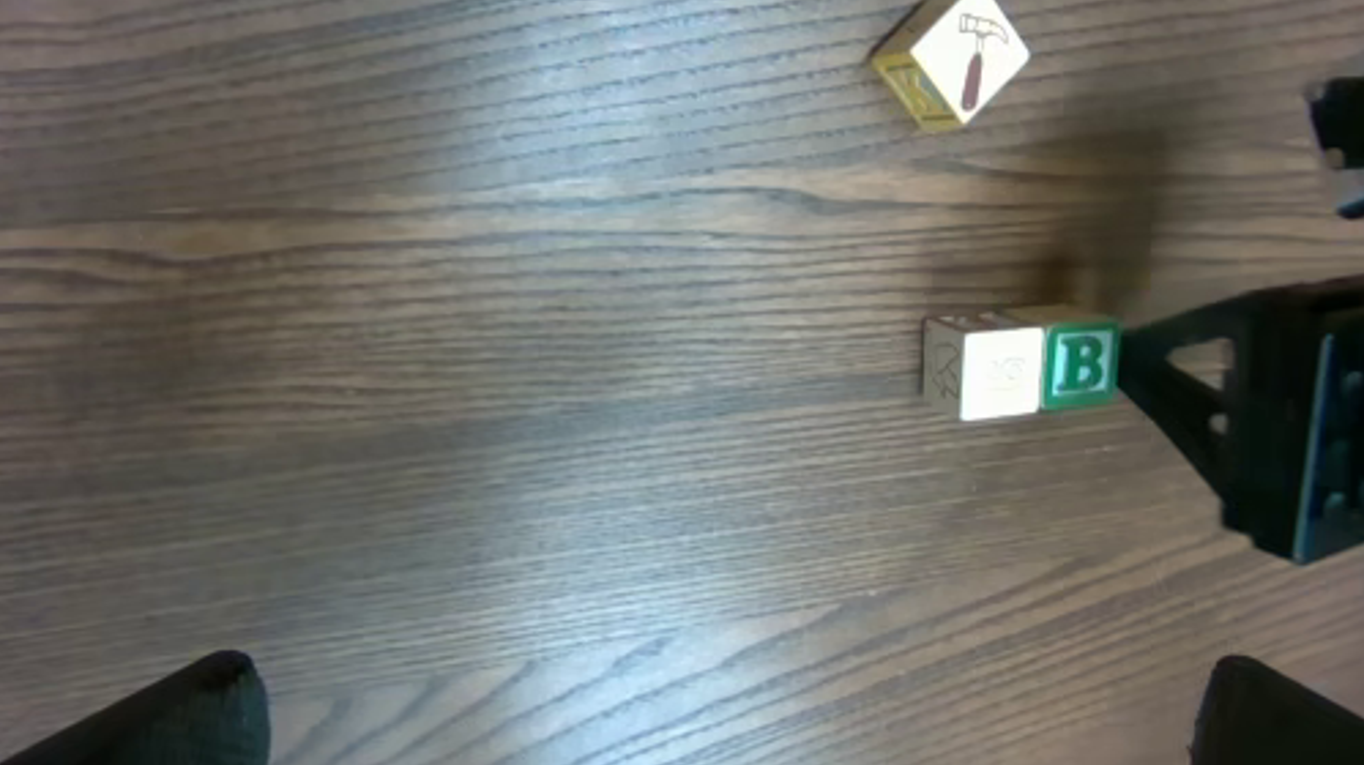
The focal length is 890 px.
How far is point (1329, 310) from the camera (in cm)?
23.3
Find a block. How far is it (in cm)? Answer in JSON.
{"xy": [952, 56], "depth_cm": 26.5}
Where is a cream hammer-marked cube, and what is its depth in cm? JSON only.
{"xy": [1020, 362], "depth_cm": 30.0}
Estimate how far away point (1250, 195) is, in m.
0.343
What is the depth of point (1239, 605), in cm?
40.0
